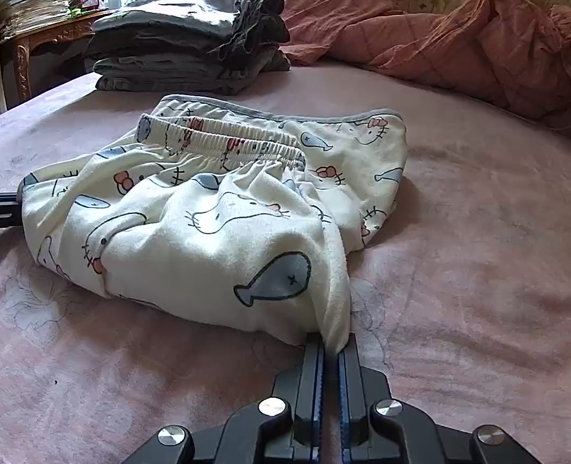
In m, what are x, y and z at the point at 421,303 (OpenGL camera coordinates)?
(0.065, -0.034, -0.147)

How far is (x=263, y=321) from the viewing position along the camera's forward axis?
120mm

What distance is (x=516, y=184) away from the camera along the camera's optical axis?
283mm

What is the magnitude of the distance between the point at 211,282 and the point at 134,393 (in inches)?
2.17

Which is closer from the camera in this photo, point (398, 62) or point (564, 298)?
point (564, 298)

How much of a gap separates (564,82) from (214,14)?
2.281 ft

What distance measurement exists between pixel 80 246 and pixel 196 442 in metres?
0.11

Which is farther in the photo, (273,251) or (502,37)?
(502,37)

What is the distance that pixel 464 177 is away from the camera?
280mm

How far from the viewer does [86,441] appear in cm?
8.9

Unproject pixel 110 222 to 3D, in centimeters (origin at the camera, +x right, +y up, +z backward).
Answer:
(-8.4, 0.6, -14.1)

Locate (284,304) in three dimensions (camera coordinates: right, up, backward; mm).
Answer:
(-1, -26, -115)

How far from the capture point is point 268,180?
0.544 ft

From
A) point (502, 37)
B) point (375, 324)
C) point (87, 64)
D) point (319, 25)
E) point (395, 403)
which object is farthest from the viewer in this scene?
point (87, 64)

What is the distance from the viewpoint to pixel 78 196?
161 millimetres

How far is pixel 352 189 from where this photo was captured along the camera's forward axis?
0.710 ft

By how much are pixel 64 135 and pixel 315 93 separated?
370 millimetres

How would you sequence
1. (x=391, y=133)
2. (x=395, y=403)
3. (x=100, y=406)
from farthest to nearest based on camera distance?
(x=391, y=133), (x=100, y=406), (x=395, y=403)

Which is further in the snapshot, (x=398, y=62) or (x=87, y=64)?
(x=87, y=64)

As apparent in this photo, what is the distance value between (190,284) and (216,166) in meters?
0.10

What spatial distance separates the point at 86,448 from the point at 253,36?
0.54m

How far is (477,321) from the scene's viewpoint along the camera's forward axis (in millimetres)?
138

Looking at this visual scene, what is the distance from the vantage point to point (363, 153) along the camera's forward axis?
23.4cm
